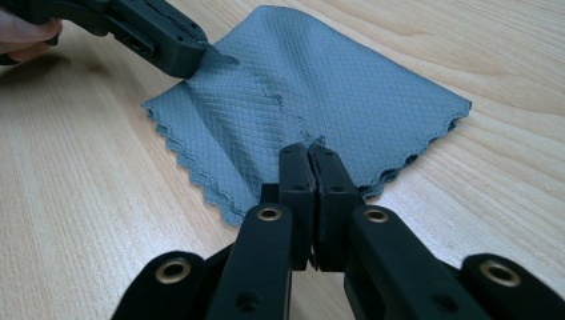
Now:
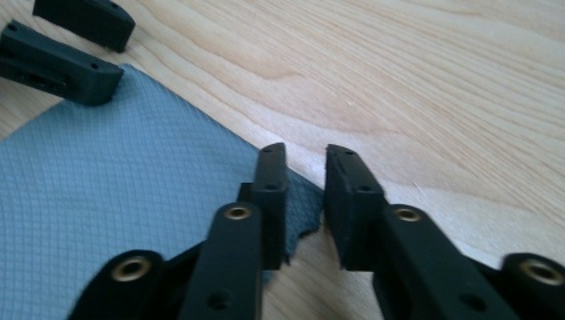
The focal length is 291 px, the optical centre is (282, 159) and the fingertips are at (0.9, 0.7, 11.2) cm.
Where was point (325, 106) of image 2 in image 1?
[454, 55]
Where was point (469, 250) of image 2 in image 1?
out of view
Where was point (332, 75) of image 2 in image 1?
[458, 35]
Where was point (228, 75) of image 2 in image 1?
[369, 31]
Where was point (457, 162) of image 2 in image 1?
out of view
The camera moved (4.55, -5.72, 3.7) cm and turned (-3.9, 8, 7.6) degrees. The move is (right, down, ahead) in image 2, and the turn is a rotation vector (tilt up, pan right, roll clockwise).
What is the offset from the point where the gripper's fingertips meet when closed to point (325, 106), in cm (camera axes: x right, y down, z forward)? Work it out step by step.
In image 1: (454, 55)
Lens distortion: small
With the camera's turn undone = (454, 55) rotated by (3.9, -8, -7.6) degrees = (392, 21)
Parallax in y = 21 - 106 = -85 px
Pixels from centre = 21 - 159 = -138 px
Depth = (focal length * move down - pixels from centre * move ahead) / parallax = (291 * (-5.72) - (-138) * 3.7) / (-85) = (-1664.52 - (-510.6)) / (-85) = -1153.92 / (-85) = 13.6 cm
Right of the camera = (x - centre x) * depth / focal length = (325 - 282) * 13.6 / 291 = 2.0 cm
Down from the camera = (y - centre y) * depth / focal length = (106 - 159) * 13.6 / 291 = -2.5 cm
Offset = (right, down, depth) - fingertips = (2.0, -2.5, 13.6) - (0.9, 0.7, 11.2) = (1.1, -3.2, 2.4) cm
Between the fingers? no
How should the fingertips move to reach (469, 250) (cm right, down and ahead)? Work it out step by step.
In image 1: out of view, so can't triangulate
Depth by eye ≈ 10.0 cm
Right of the camera = (x - centre x) * depth / focal length = (469 - 282) * 10.0 / 291 = 6.4 cm
Down from the camera = (y - centre y) * depth / focal length = (250 - 159) * 10.0 / 291 = 3.1 cm
Offset = (right, down, depth) - fingertips = (6.4, 3.1, 10.0) - (0.9, 0.7, 11.2) = (5.5, 2.4, -1.2) cm
Between the fingers? no
